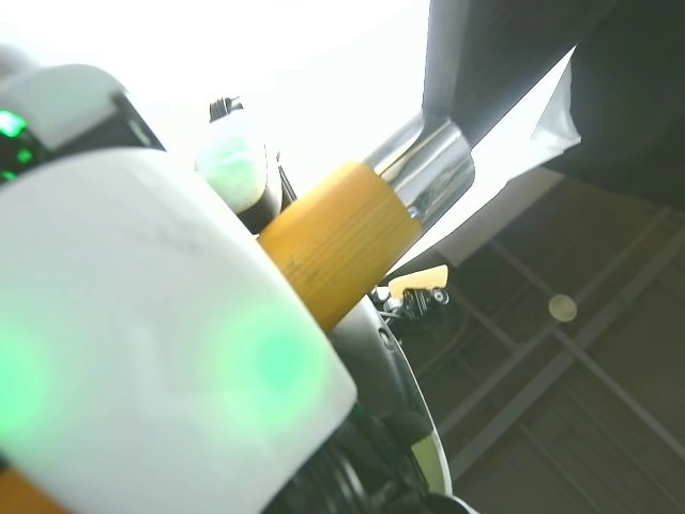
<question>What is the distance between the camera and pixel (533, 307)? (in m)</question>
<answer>2.376m</answer>
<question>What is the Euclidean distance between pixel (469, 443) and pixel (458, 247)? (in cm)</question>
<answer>123.9cm</answer>
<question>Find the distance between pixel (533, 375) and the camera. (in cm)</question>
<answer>230.7cm</answer>
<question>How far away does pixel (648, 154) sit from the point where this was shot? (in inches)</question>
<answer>33.4in</answer>
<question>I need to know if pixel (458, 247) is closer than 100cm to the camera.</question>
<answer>no</answer>
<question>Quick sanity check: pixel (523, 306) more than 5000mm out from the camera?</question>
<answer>no</answer>
